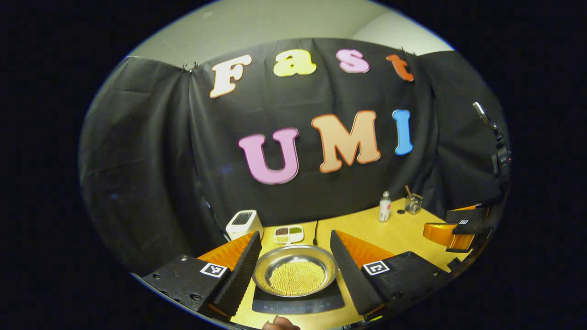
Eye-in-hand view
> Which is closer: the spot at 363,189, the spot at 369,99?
spot at 369,99
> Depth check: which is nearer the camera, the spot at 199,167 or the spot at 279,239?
spot at 279,239
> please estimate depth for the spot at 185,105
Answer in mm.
679
